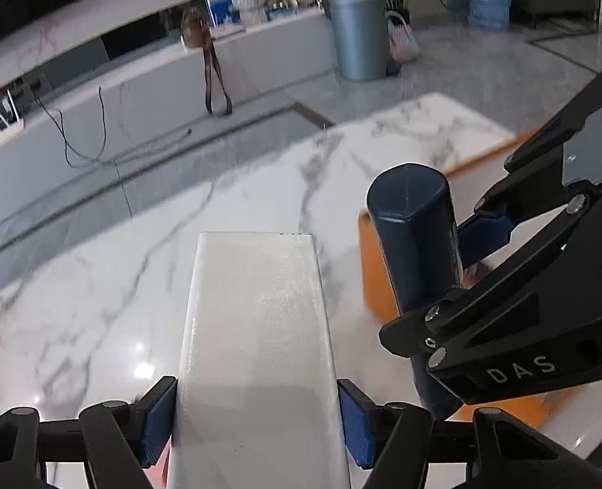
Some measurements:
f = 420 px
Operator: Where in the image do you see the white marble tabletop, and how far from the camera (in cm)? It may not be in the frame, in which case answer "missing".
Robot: (101, 304), 46.9 centimetres
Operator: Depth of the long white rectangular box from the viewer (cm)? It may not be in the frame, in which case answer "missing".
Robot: 14.0 centimetres
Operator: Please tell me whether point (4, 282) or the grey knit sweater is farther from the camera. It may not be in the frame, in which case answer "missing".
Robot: missing
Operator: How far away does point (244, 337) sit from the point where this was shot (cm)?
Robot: 14.7 centimetres
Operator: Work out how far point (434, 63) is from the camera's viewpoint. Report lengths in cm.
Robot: 183.0 centimetres
